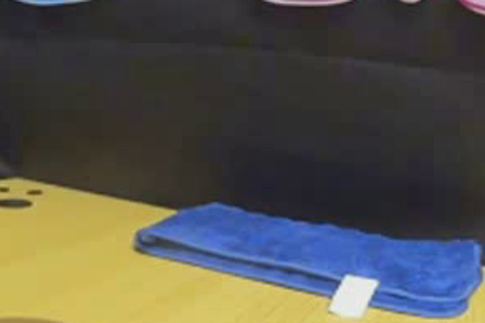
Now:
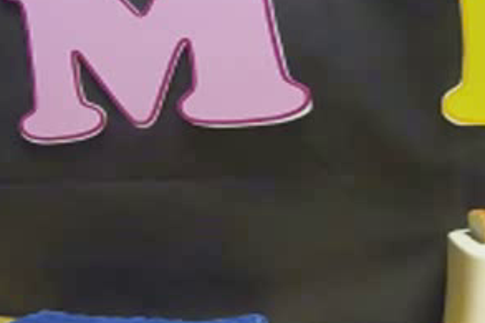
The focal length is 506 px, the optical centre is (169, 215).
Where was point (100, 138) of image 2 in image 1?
[350, 6]
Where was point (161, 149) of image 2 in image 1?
[416, 34]
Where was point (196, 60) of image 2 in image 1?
out of view
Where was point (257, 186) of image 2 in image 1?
out of view
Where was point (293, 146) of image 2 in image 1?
out of view
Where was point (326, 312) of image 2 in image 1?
out of view
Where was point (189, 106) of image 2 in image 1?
out of view
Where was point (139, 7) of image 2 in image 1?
out of view
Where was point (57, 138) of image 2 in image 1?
out of view
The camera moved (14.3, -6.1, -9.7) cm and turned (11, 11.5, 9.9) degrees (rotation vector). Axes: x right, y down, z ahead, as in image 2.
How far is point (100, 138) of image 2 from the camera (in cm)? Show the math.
In image 1: (350, 6)
Lens distortion: too large to triangulate
Depth by eye ≈ 61.4 cm
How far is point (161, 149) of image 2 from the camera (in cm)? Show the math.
In image 1: (416, 34)
Lens distortion: too large to triangulate
Depth by eye ≈ 59.5 cm
